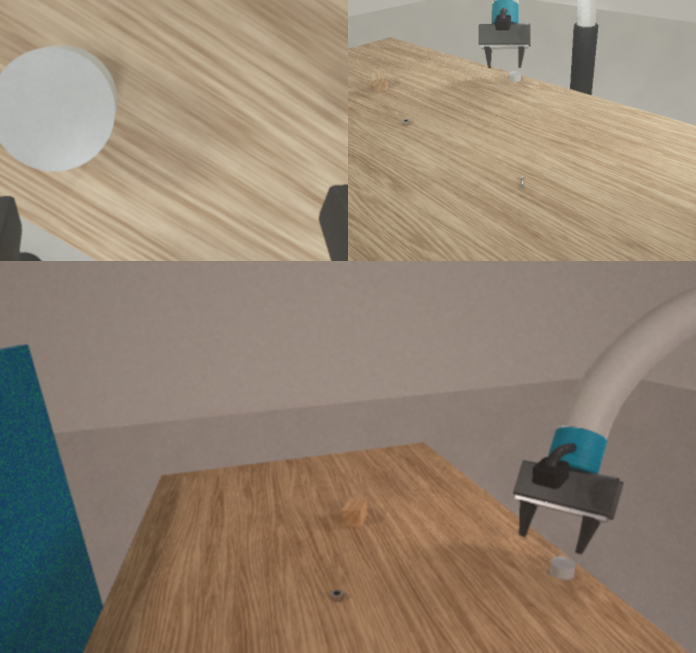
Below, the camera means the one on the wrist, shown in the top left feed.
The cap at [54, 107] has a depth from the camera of 11.9 centimetres.
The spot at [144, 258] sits 14.8 centimetres from the camera.
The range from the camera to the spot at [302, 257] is 15.2 centimetres.
